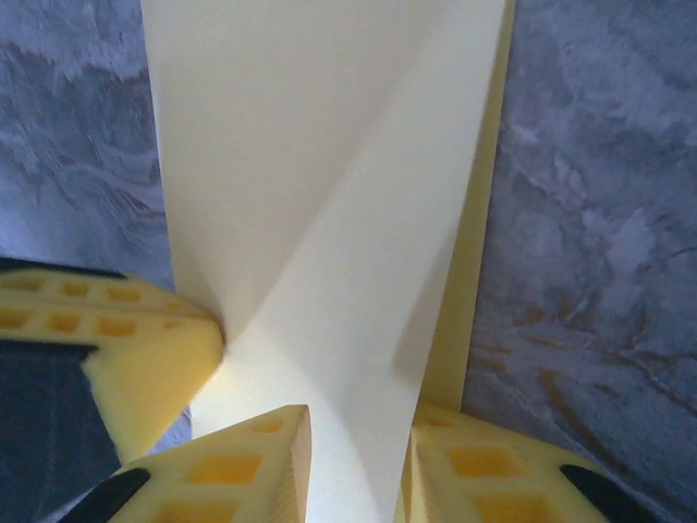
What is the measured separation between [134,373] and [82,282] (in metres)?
0.041

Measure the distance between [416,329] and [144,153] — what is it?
0.106 meters

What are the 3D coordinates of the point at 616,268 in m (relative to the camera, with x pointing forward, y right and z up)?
(0.067, 0.042, -0.001)

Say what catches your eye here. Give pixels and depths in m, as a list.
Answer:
- paper [327,131]: 0.094 m

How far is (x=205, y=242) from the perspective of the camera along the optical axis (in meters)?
0.128

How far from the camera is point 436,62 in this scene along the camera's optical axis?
0.077 meters

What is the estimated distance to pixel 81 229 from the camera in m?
0.177

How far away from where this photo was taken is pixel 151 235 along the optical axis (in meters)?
0.145

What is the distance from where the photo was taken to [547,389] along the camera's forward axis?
77 mm

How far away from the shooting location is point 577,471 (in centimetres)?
6.2

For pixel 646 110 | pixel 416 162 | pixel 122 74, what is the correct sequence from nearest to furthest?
pixel 646 110, pixel 416 162, pixel 122 74

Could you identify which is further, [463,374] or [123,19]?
[123,19]

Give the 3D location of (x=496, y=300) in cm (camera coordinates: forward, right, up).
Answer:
(8.0, 2.7, -0.7)

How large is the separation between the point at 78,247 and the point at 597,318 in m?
0.194

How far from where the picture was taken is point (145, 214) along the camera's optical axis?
145 mm

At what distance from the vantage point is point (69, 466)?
103 millimetres

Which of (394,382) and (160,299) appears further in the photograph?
(160,299)

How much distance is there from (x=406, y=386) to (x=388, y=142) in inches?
2.10
